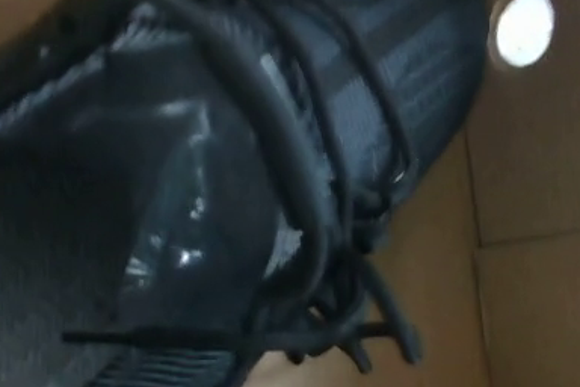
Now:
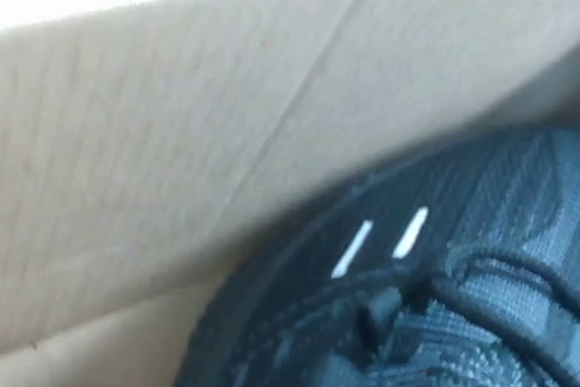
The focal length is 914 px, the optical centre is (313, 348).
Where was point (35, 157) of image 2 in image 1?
out of view
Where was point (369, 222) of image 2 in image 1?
out of view
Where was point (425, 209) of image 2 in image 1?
out of view
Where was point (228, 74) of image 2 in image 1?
out of view
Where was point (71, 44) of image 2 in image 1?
out of view
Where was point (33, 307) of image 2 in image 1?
out of view
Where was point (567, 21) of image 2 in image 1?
out of view
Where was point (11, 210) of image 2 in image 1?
out of view
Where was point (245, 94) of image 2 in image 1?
out of view
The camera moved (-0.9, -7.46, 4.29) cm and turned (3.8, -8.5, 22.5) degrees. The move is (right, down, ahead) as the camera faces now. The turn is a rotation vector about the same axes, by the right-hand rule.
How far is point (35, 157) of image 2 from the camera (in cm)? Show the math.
Same point in image 1: out of view, so can't triangulate
Depth by eye ≈ 14.2 cm
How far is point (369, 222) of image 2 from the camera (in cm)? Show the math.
Same point in image 1: out of view, so can't triangulate
Depth by eye ≈ 21.9 cm
